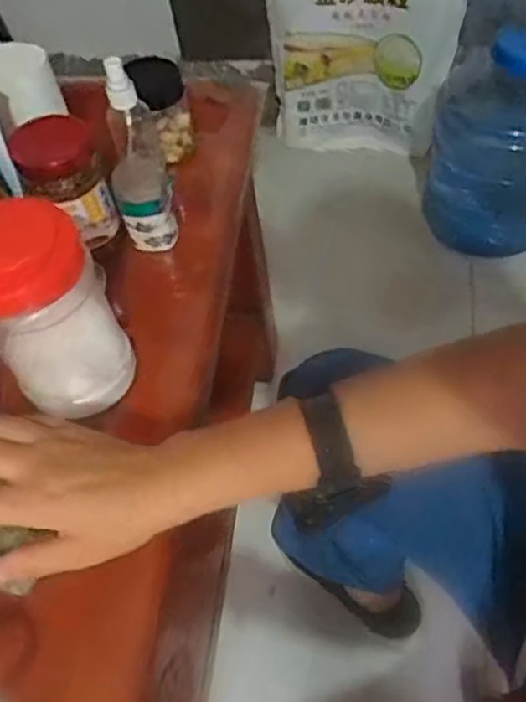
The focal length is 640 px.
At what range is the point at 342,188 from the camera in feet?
4.506

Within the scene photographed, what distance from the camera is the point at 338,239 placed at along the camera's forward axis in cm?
133.1

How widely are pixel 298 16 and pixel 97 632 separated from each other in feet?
3.830

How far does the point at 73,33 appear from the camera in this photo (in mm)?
1667

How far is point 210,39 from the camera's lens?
142.1cm

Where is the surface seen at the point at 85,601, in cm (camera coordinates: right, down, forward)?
(-12.2, 17.3, 44.5)

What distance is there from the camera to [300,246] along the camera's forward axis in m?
1.316

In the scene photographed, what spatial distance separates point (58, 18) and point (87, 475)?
5.154 ft

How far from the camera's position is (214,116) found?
0.722 m

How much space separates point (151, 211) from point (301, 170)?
0.847 meters

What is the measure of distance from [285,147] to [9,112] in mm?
899

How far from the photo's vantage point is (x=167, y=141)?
0.670m

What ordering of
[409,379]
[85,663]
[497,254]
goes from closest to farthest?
[409,379] < [85,663] < [497,254]

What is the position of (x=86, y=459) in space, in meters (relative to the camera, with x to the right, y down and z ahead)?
(-0.103, 0.064, 0.385)

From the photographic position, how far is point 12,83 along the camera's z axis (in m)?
0.579

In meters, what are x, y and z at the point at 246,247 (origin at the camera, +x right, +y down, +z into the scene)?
(-0.020, -0.138, 0.880)

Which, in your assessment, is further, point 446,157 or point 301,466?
point 446,157

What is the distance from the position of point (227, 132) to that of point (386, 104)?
73.2cm

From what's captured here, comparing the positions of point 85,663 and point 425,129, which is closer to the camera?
point 85,663

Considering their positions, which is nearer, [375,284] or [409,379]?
[409,379]

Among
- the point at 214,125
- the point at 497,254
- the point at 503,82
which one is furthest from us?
the point at 497,254

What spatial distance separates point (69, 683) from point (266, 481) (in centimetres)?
19.2

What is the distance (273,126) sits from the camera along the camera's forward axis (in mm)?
1409
